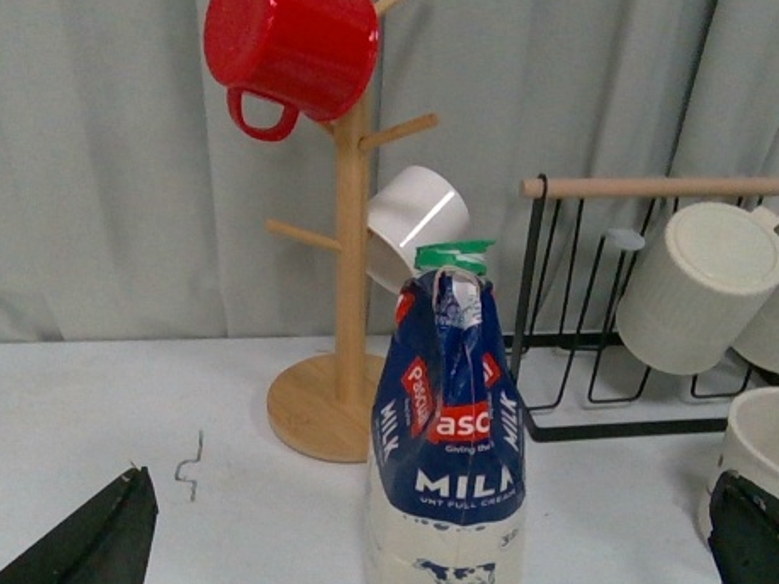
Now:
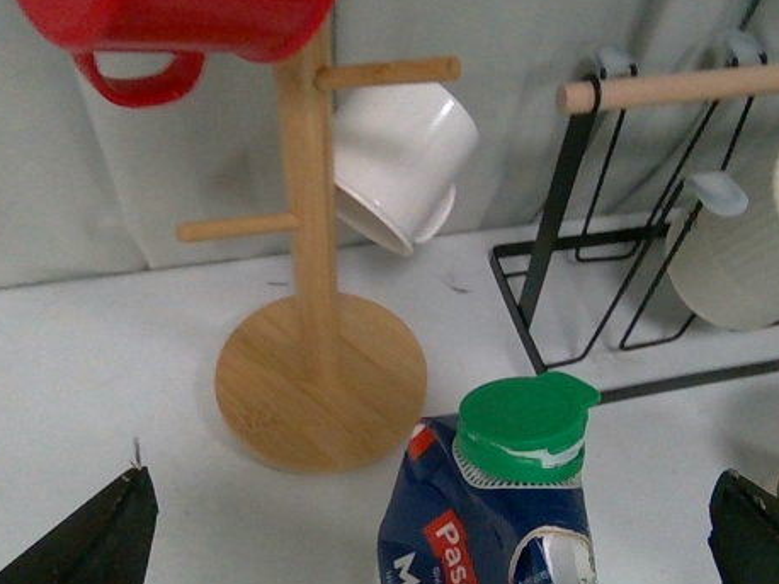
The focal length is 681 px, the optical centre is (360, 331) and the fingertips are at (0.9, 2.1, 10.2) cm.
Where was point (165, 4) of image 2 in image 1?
[281, 70]
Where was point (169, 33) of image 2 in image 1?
[281, 88]
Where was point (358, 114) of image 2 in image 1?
[390, 192]
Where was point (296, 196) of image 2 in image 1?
[342, 226]
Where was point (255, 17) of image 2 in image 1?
[327, 85]
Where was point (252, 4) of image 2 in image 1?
[326, 78]
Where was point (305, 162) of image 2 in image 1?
[348, 200]
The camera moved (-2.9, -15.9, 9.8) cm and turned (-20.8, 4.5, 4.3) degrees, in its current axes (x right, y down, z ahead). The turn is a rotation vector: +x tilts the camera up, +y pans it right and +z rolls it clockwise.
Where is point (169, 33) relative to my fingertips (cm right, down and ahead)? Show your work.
In image 1: (281, 88)
Lens distortion: small
Without the rotation = (281, 88) rotated by (20.8, -4.5, -4.3) degrees = (166, -245)
Parallax in y = -245 - 33 = -278 px
Pixels from centre = -245 - 331 = -576 px
Depth = (focal length * move down - pixels from centre * move ahead) / parallax = (681 * (-15.9) - (-576) * 9.8) / (-278) = (-10827.9 - (-5644.8)) / (-278) = -5183.1 / (-278) = 18.6 cm
Right of the camera = (x - centre x) * depth / focal length = (169 - 360) * 18.6 / 681 = -5.2 cm
Down from the camera = (y - centre y) * depth / focal length = (33 - 331) * 18.6 / 681 = -8.1 cm
From the fingertips = (right, down, depth) - fingertips = (-5.2, -8.1, 18.6) - (0.9, 2.1, 10.2) = (-6.1, -10.2, 8.4) cm
If I closed now, would that point be between the fingertips? no
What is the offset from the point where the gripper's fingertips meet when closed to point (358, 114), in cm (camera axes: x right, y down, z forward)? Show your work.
In image 1: (390, 192)
Lens distortion: small
Without the rotation = (390, 192) rotated by (20.8, -4.5, -4.3) degrees = (314, -100)
Parallax in y = -100 - 114 = -214 px
Pixels from centre = -100 - 331 = -431 px
Depth = (focal length * move down - pixels from centre * move ahead) / parallax = (681 * (-15.9) - (-431) * 9.8) / (-214) = (-10827.9 - (-4223.8)) / (-214) = -6604.1 / (-214) = 30.9 cm
Right of the camera = (x - centre x) * depth / focal length = (358 - 360) * 30.9 / 681 = -0.1 cm
Down from the camera = (y - centre y) * depth / focal length = (114 - 331) * 30.9 / 681 = -9.8 cm
From the fingertips = (right, down, depth) - fingertips = (-0.1, -9.8, 30.9) - (0.9, 2.1, 10.2) = (-1.0, -11.9, 20.7) cm
If I closed now, would that point be between the fingertips? no
